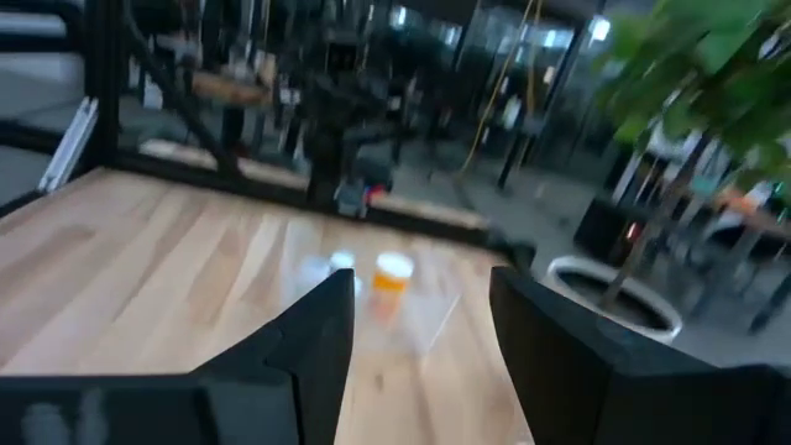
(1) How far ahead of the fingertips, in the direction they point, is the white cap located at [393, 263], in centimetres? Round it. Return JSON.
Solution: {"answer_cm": 34}
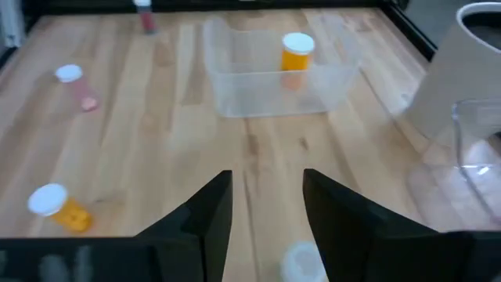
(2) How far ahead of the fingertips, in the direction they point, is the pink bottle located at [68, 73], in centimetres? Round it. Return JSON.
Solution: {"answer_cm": 23}
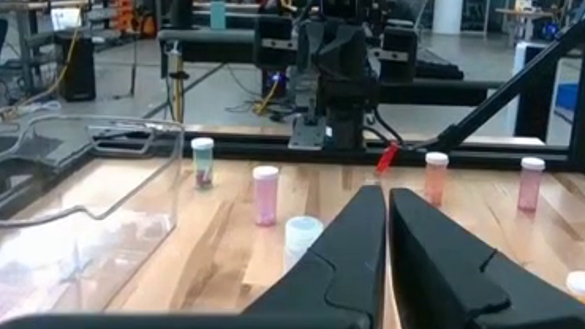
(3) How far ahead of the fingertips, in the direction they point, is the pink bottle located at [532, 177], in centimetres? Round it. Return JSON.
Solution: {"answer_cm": 34}
